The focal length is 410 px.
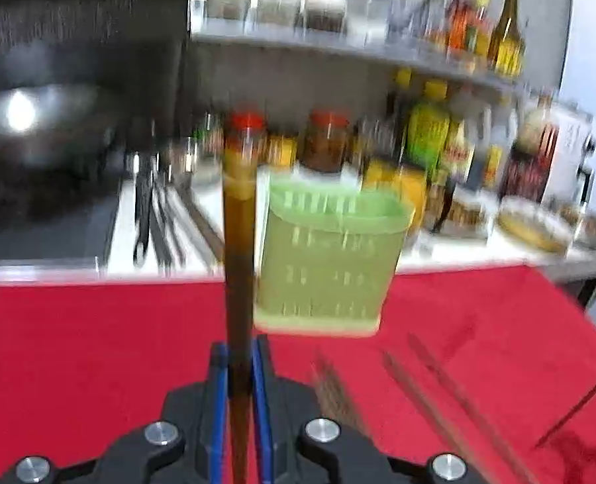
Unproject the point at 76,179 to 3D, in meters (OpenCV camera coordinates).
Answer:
(-0.353, -0.104, 0.584)

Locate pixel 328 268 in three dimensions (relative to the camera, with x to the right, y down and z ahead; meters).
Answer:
(0.029, 0.025, 0.388)

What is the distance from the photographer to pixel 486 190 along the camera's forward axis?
968mm

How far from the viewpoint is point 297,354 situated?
1.258ft

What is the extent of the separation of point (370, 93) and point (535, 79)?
1.890 feet

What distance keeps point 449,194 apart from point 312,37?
14.12 inches

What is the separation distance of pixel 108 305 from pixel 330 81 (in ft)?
2.185

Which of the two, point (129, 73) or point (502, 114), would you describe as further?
point (502, 114)

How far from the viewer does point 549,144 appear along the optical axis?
2.645ft

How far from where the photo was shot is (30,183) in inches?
19.74

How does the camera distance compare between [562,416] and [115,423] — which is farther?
[562,416]

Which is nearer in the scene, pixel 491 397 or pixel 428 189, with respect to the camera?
pixel 491 397

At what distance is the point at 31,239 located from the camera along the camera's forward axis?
459mm

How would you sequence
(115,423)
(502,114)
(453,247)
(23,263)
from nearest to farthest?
(115,423)
(23,263)
(453,247)
(502,114)

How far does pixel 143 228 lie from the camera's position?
55.1 cm

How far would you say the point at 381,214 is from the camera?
0.445m

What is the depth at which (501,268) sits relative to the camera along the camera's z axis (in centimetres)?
61.2

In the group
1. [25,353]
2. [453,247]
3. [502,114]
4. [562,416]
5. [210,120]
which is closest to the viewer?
[25,353]

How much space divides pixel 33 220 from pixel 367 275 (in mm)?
464

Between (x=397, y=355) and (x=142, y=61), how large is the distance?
2.236 feet

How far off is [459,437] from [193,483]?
33.0 centimetres

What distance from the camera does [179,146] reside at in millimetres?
731

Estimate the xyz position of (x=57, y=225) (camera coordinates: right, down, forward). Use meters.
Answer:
(-0.333, -0.026, 0.499)
